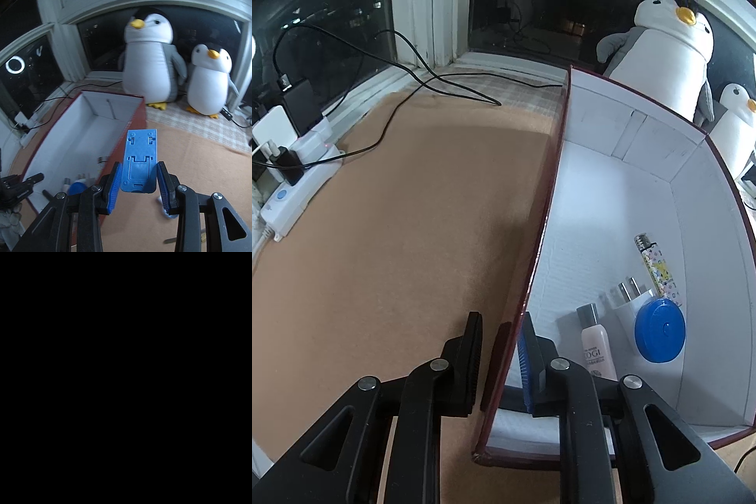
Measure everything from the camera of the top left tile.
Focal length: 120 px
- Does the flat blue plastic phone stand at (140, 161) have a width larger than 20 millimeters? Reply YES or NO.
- YES
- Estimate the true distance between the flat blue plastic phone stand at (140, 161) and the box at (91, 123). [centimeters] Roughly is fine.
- Close to 28 centimeters.
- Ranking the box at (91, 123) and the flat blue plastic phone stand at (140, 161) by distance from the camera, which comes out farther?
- I think the box.
